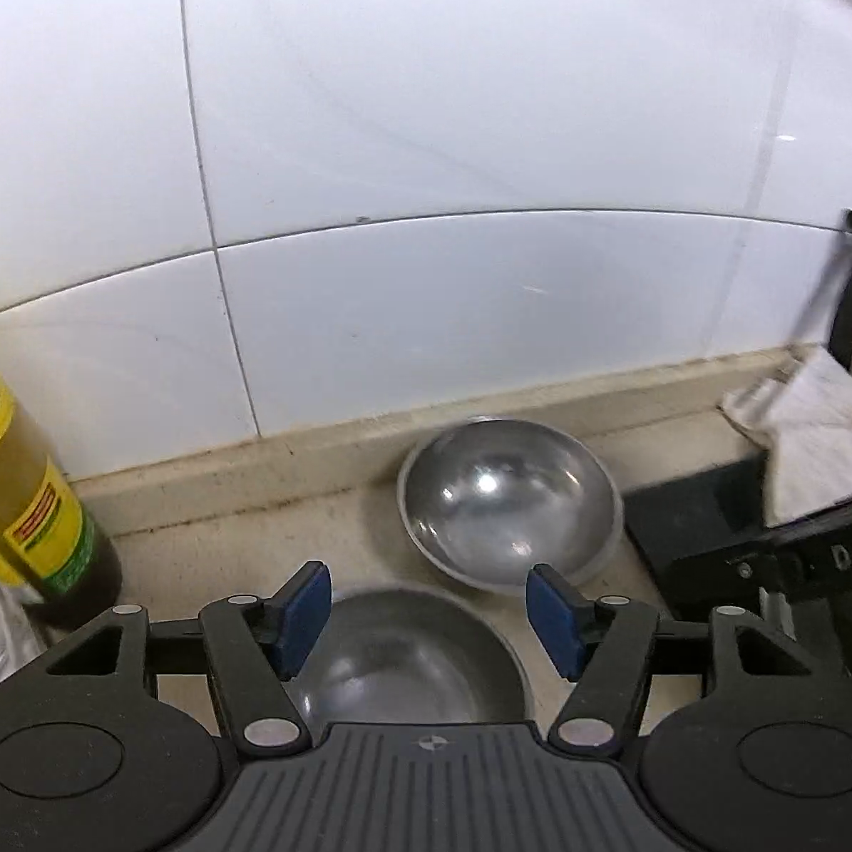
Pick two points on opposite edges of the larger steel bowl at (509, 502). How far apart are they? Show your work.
Real size ≈ 11.8 cm
Opposite edges: (398, 506), (622, 506)
Size in the image = 622 − 398 = 224 px
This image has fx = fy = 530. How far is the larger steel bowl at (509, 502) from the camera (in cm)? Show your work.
Depth = focal length × real size ÷ size in the image = 530 × 11.8 ÷ 224 = 27.9 cm
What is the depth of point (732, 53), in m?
0.202
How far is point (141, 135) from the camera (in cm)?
16.9
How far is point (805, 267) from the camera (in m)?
0.344
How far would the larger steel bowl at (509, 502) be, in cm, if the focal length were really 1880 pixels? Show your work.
Depth = focal length × real size ÷ size in the image = 1880 × 11.8 ÷ 224 = 99.0 cm
